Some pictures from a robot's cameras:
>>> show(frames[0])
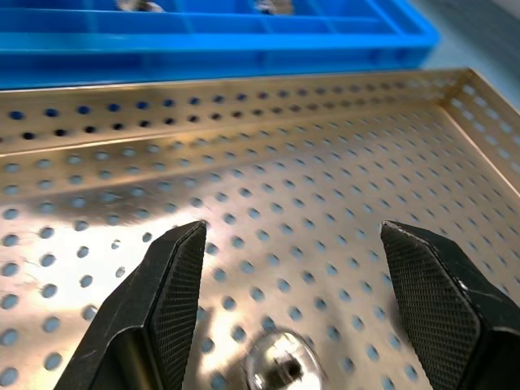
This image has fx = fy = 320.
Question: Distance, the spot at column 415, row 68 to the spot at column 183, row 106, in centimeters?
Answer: Around 19.3 centimetres

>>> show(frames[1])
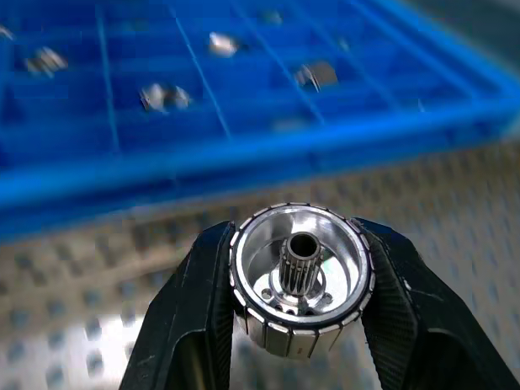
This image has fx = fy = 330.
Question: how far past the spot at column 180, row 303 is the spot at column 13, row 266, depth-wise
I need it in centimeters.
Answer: Around 8.1 centimetres

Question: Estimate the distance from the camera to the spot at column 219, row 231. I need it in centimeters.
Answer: Around 8.6 centimetres

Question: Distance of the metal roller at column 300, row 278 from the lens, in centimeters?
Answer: Around 7.7 centimetres

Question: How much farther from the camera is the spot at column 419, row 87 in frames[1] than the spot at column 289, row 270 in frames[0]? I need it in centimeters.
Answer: 7.0 centimetres

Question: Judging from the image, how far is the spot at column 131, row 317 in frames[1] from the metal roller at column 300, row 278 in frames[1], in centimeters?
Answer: Around 9.6 centimetres

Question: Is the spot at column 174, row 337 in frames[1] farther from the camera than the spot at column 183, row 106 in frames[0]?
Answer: No

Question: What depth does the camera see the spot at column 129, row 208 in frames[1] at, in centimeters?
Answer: Around 13.7 centimetres

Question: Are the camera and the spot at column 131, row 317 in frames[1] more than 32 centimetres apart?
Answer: No

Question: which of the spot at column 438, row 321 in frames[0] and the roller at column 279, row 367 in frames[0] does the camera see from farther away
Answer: The roller at column 279, row 367 in frames[0]

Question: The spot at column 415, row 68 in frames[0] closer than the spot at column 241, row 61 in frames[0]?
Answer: No

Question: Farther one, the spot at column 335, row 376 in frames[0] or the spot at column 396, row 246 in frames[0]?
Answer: The spot at column 335, row 376 in frames[0]

